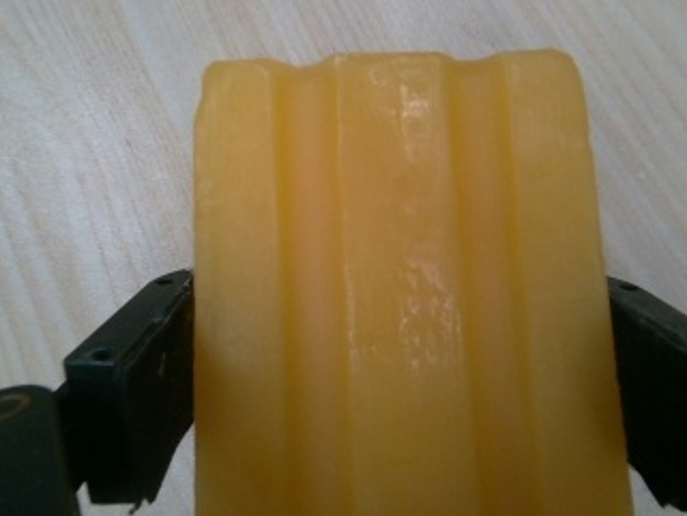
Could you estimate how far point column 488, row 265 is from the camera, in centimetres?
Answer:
7.5cm
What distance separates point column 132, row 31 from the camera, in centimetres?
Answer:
11.6cm
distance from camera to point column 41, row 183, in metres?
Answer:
0.111m
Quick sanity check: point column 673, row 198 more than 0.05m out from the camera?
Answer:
yes
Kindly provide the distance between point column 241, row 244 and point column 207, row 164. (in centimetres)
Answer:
1.5cm
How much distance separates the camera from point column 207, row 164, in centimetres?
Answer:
7.7cm
